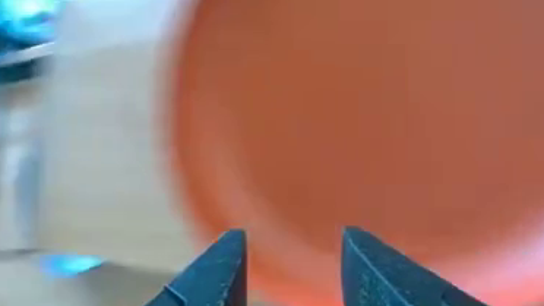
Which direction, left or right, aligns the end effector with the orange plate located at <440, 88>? right
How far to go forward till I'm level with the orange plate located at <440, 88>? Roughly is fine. 10 centimetres
